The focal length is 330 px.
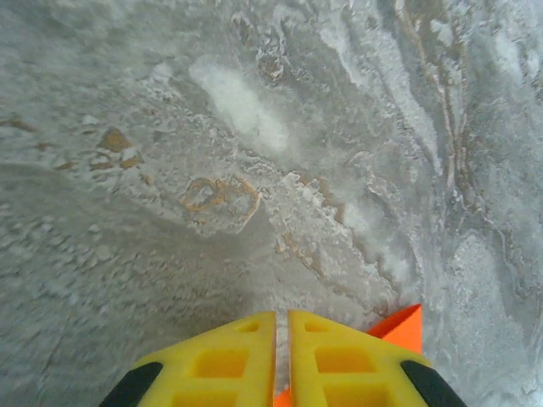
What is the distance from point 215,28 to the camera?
8.1cm

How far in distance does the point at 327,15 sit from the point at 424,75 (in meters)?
0.05

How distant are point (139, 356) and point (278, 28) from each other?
0.306 feet

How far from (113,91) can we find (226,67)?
0.091ft

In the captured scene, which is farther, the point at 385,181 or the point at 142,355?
the point at 385,181

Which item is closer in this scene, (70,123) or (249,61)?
(70,123)

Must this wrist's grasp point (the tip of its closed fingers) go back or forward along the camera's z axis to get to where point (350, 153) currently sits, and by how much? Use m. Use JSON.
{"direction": "forward", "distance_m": 0.021}

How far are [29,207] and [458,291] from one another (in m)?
0.19

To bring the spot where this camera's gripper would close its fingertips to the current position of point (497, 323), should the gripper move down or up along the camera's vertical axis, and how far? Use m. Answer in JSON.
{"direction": "down", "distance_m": 0.043}

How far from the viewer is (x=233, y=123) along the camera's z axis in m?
0.09

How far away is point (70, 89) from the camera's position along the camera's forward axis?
66 mm

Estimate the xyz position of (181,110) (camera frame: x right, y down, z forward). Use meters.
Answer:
(-0.022, -0.022, 0.079)

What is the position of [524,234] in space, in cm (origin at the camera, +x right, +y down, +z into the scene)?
(16.5, 2.0, 21.7)

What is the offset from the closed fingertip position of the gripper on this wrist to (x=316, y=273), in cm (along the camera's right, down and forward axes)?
(1.3, -1.1, 2.0)

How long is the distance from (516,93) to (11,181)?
0.725 feet

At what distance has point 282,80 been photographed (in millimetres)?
94

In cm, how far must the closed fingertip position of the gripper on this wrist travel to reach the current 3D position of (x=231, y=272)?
2.1

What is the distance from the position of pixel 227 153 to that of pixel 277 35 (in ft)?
0.12

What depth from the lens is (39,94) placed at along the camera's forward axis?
6.3 cm

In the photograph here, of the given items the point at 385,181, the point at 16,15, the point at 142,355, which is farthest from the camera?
the point at 385,181

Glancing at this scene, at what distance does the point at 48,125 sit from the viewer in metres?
0.07

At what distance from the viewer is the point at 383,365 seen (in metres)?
0.06

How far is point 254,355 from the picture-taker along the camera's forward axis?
0.216ft

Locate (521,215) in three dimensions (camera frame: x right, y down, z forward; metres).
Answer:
(0.156, 0.007, 0.209)

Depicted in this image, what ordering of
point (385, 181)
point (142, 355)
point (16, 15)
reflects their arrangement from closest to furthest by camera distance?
point (16, 15)
point (142, 355)
point (385, 181)

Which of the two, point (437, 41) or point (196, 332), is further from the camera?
point (437, 41)

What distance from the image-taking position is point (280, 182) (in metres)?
0.10
